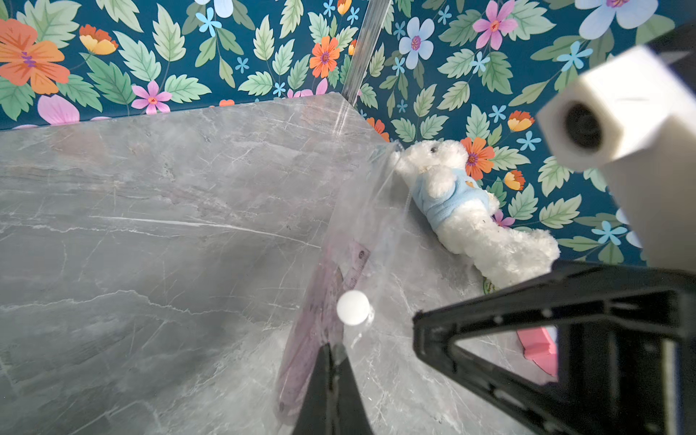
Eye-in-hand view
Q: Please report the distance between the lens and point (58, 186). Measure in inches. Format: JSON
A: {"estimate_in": 12.1}
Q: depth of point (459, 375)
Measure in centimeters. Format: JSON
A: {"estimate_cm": 9.2}
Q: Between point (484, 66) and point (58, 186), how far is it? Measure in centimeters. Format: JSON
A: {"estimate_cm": 68.6}
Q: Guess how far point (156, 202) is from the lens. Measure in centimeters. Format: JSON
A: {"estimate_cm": 33.5}
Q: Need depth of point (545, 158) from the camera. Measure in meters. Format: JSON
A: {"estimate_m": 0.434}
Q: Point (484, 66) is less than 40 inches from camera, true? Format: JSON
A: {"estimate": true}
